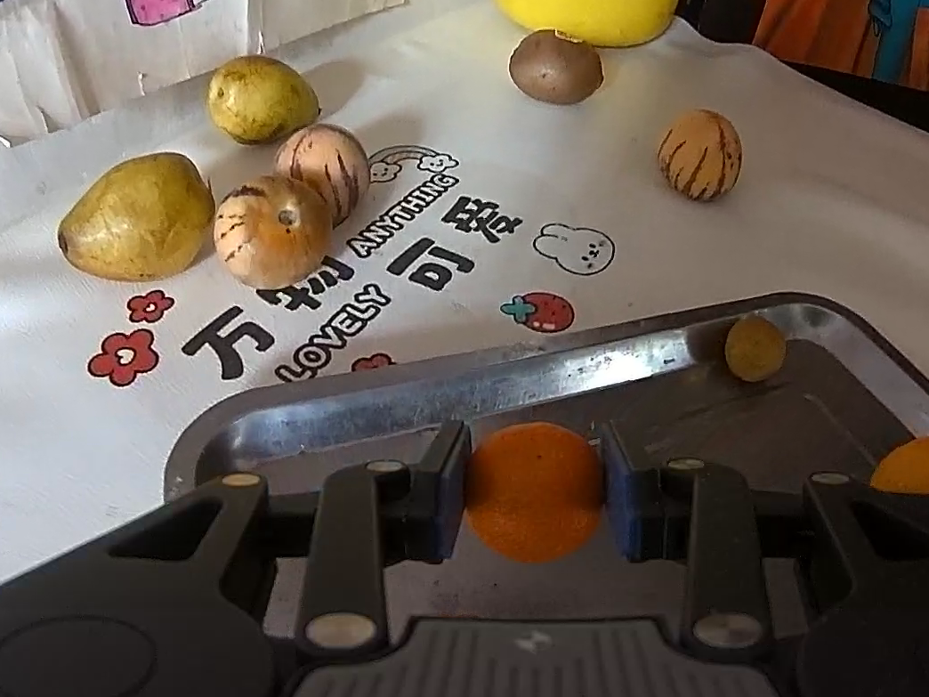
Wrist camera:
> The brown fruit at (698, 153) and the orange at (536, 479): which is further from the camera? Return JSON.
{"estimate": "brown fruit"}
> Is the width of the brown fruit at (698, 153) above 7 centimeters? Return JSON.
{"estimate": false}
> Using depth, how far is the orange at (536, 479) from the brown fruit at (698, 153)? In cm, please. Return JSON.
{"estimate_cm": 27.6}
